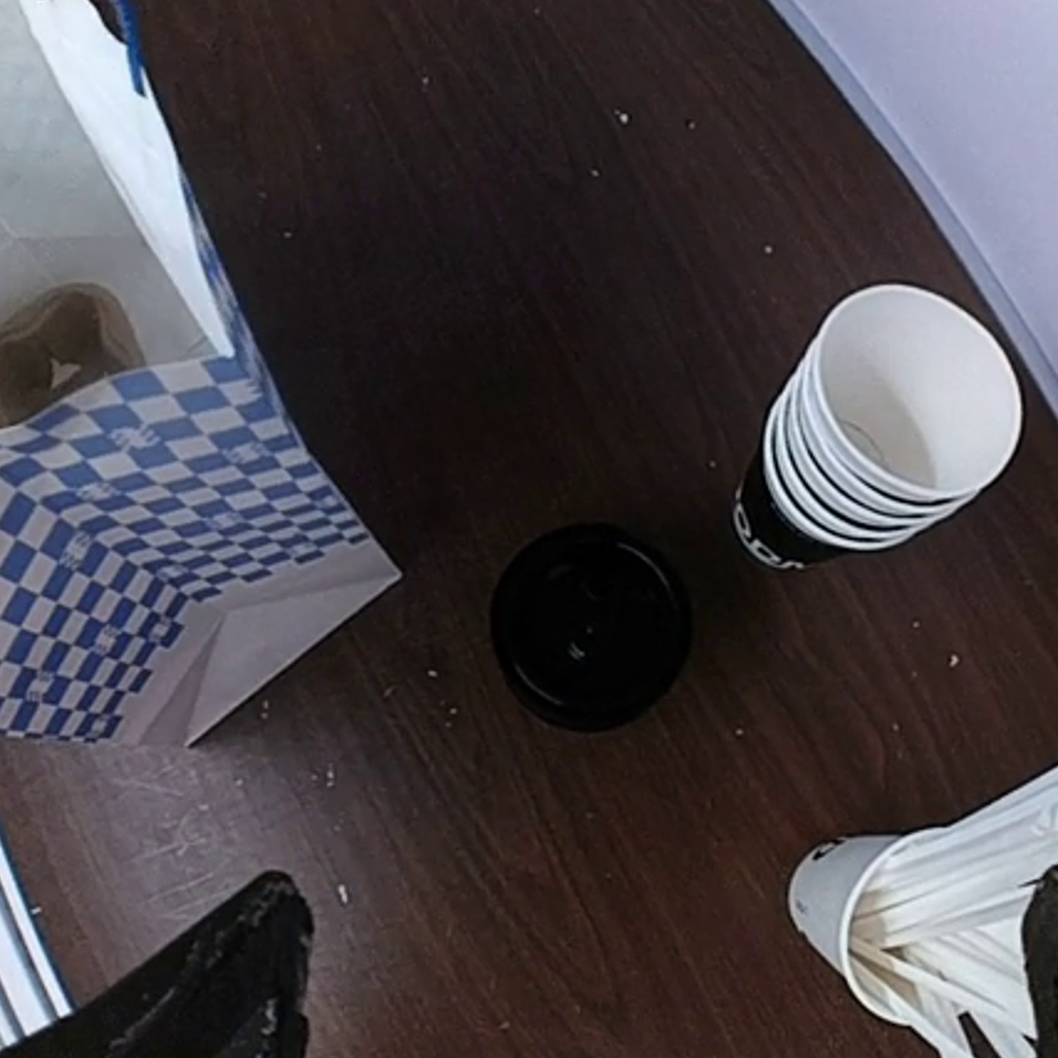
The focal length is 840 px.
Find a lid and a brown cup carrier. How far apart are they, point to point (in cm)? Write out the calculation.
Lid: at (590, 620), depth ≈ 38.1 cm
Brown cup carrier: at (75, 340), depth ≈ 39.7 cm
Gap across the image ≈ 33.5 cm
Depth gap = 39.7 - 38.1 = 1.6 cm
Straight-line distance = √(gap across the image² + depth gap²) = √(33.5² + 1.6²) = 33.5 cm
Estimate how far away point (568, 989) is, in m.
0.374
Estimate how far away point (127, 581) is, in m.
0.270
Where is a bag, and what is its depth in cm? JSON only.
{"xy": [63, 529], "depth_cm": 21.9}
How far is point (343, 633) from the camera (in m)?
0.410
